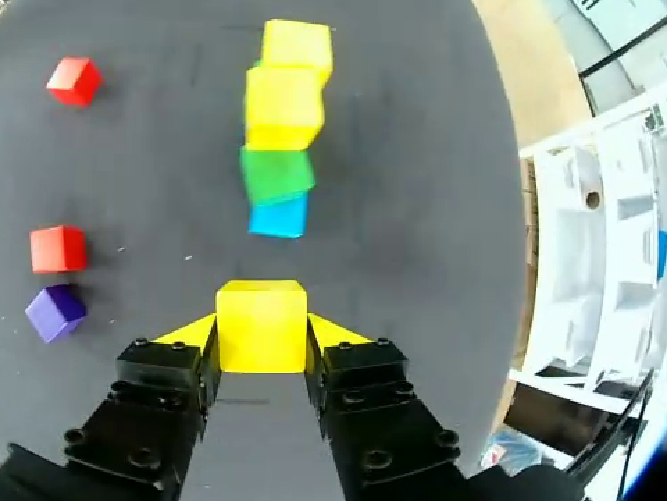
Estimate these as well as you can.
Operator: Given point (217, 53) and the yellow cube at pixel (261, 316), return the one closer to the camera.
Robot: the yellow cube at pixel (261, 316)
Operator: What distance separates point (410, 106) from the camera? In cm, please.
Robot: 22.8 cm
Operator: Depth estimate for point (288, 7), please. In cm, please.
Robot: 19.9 cm
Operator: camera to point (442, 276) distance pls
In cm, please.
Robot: 23.3 cm
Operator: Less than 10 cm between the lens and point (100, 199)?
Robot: no
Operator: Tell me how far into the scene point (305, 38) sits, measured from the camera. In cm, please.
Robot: 11.3 cm
